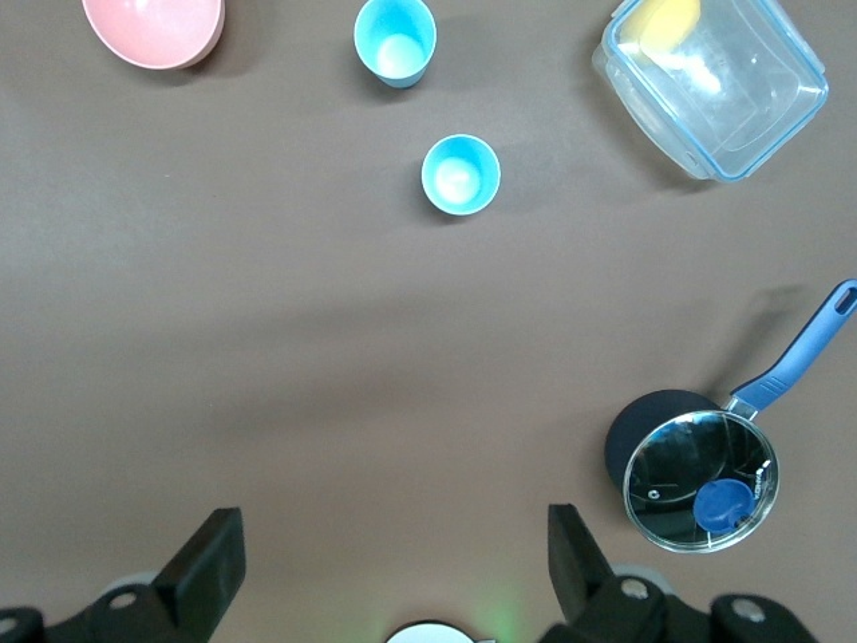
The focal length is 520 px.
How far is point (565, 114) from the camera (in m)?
0.570
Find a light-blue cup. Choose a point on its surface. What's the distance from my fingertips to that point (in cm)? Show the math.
Where the fingertips would meet: pixel (397, 512), depth ~ 16.4 cm
Light-blue cup: pixel (462, 166), depth ~ 57.2 cm
Ahead = object depth - fingertip depth = 57.2 - 16.4 = 40.8 cm
Right of the fingertips ~ 4.5 cm
Down from the fingertips ~ -23.3 cm
Total distance = sqrt(ahead**2 + right**2 + down**2) = sqrt(40.8**2 + 4.5**2 + (-23.3)**2) = 47.2 cm
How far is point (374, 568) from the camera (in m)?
0.680
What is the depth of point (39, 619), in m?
0.103
